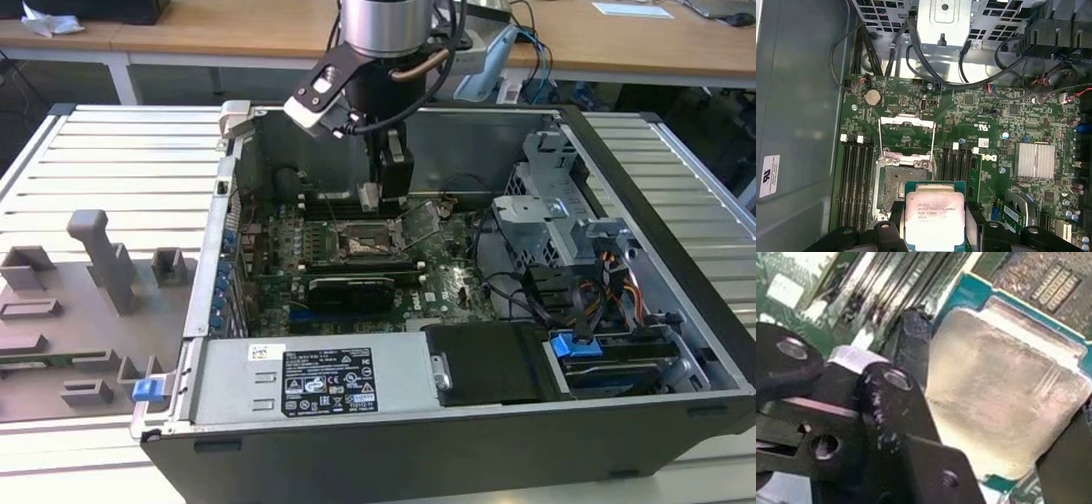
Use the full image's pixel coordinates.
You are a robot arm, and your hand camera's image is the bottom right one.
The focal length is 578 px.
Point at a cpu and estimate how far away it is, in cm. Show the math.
Pixel: (1004, 384)
Edge pixels: (930, 348), (1063, 428)
Apparent size = √((1063 - 930)² + (428 - 348)²) = 155 px
Actual size ≈ 4.0 cm
Depth = focal length × actual size / apparent size = 578 × 4.0 / 155 = 14.9 cm
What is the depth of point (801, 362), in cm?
10.2
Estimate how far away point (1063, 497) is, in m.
0.138
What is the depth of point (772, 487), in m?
0.331
